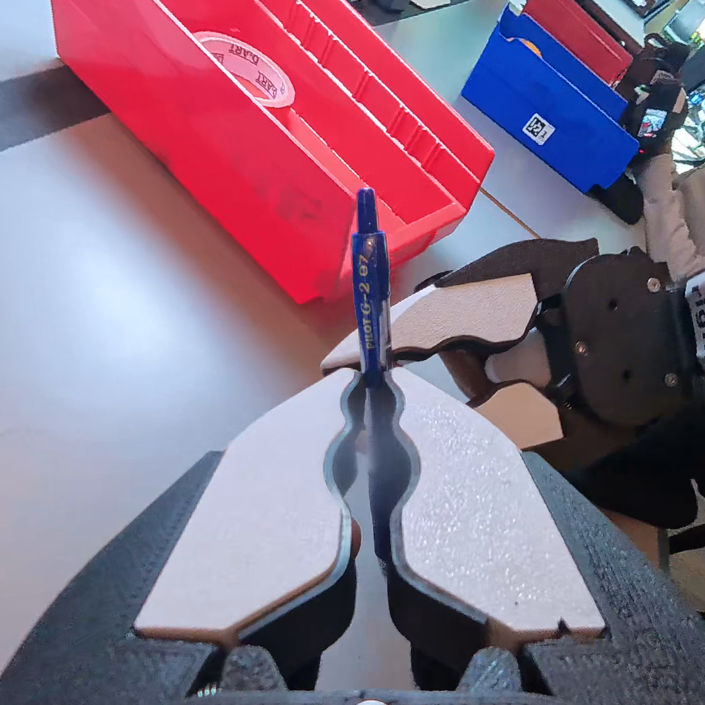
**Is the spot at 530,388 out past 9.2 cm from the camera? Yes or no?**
Yes.

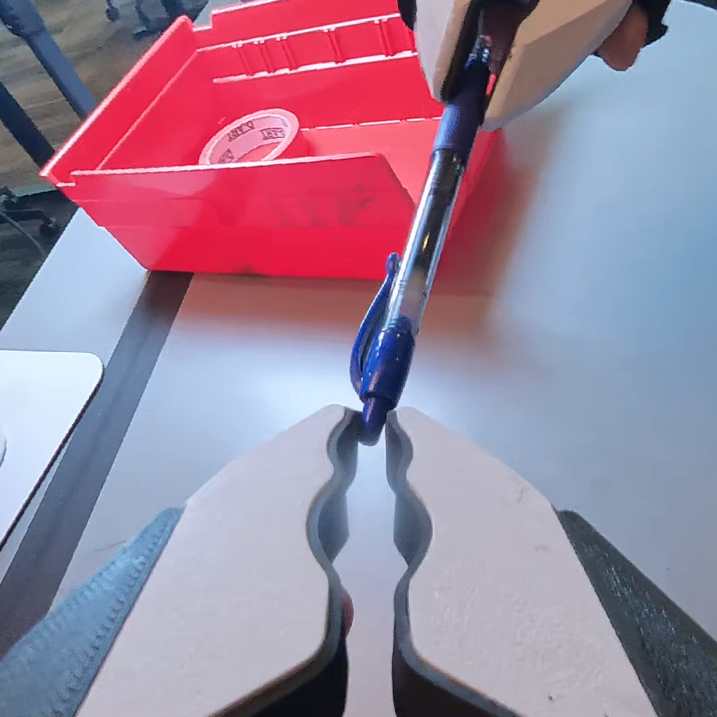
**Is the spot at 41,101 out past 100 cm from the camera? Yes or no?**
Yes.

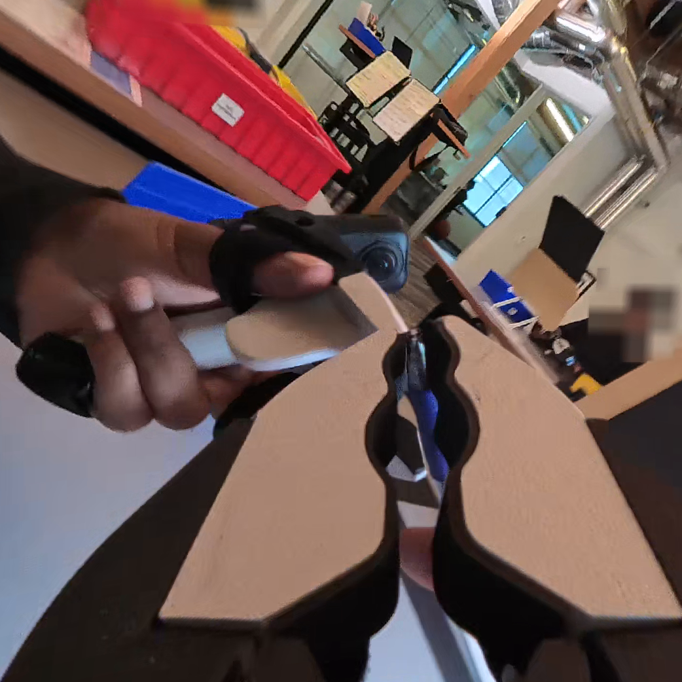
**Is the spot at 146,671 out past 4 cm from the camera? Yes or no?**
Yes.

